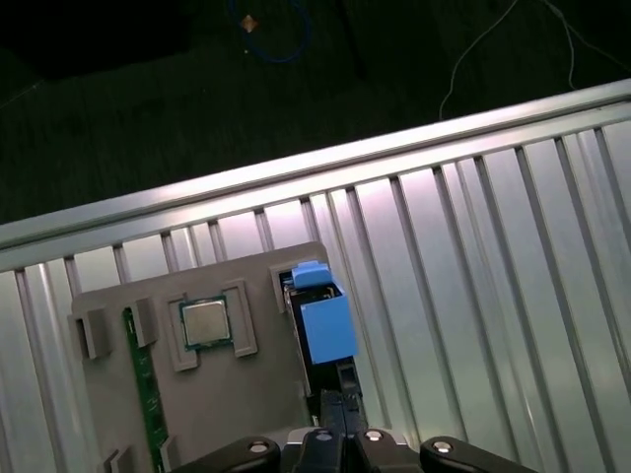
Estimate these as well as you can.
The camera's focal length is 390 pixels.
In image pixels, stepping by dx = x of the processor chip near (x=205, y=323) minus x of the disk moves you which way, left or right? Left
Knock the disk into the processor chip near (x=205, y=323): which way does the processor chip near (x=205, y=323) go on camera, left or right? Left
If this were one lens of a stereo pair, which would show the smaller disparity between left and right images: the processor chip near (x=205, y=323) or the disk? The processor chip
